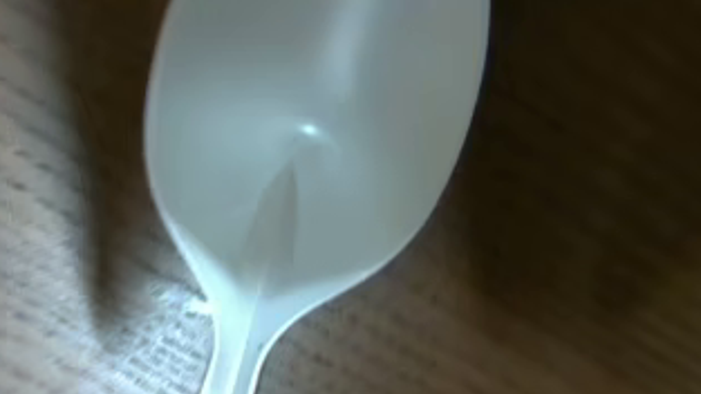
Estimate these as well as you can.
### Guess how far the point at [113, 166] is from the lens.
99 millimeters

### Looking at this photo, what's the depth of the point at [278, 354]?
112 millimeters

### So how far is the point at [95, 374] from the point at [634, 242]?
85 millimeters

